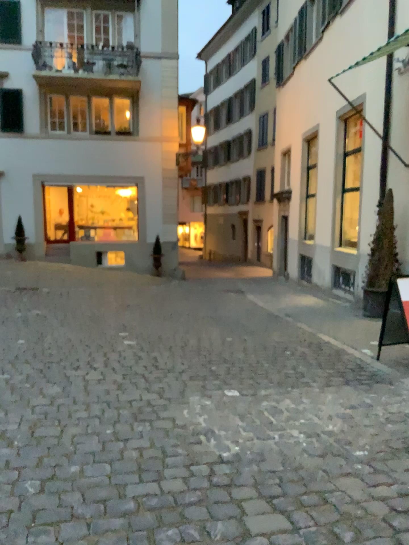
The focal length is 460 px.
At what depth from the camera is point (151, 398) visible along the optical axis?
11.8 feet

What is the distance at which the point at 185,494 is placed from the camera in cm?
231

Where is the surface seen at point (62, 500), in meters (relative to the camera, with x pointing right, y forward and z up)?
(-0.68, 2.20, -1.12)

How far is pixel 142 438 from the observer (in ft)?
9.49

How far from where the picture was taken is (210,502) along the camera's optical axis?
2256mm

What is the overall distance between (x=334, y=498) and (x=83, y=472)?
1325mm

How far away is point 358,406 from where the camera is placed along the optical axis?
12.4ft

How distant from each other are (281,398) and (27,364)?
7.71 feet

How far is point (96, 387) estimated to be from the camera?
3.78 m

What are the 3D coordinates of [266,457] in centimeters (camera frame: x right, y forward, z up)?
(38, 276, -115)

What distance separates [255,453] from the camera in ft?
9.20

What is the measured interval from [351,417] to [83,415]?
2.02 metres

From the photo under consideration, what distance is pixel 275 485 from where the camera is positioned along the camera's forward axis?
2453mm

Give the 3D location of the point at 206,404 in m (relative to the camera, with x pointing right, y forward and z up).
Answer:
(0.02, 3.55, -1.07)

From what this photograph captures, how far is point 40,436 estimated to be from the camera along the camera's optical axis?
285 centimetres
